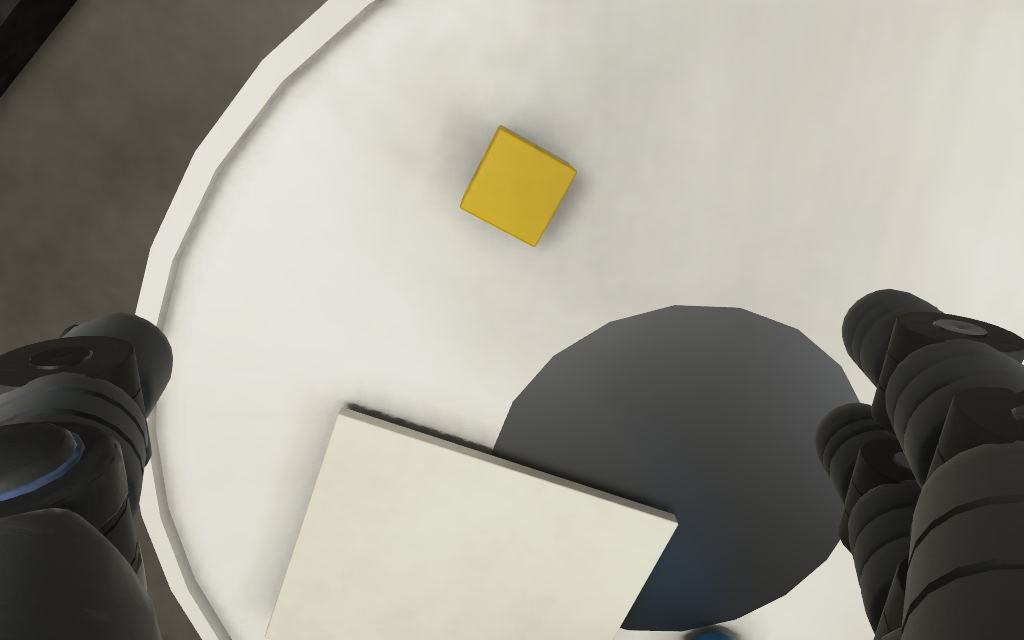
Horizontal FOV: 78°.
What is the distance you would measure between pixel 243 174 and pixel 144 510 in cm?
32.8

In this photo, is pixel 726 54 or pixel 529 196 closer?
pixel 529 196

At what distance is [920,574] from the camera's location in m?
0.067

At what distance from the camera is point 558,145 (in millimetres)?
485

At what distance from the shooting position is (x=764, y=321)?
537 mm

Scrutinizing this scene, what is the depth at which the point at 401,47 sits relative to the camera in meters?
0.459

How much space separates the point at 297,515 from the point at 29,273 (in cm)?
103.4

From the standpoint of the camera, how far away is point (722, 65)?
468 millimetres

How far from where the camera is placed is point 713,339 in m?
0.542

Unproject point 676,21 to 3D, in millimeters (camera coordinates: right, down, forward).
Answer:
(120, -217, 457)

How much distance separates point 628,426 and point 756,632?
0.941ft

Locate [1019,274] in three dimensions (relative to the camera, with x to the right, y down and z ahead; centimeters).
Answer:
(42.6, -3.8, 52.7)

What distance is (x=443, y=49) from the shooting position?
46.0cm

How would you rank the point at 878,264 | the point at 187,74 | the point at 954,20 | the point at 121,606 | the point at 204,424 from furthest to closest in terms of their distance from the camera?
the point at 187,74, the point at 204,424, the point at 878,264, the point at 954,20, the point at 121,606

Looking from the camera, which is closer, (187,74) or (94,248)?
(187,74)

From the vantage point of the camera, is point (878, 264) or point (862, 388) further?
point (862, 388)

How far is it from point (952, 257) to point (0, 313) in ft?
5.220

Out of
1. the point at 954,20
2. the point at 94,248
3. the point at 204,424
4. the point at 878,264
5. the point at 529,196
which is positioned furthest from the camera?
the point at 94,248

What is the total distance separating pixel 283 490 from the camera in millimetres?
586

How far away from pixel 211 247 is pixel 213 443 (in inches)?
7.19

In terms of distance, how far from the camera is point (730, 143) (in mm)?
487

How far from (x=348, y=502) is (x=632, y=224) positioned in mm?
343

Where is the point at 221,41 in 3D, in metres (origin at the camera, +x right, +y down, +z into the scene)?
(-0.514, -0.492, 1.111)
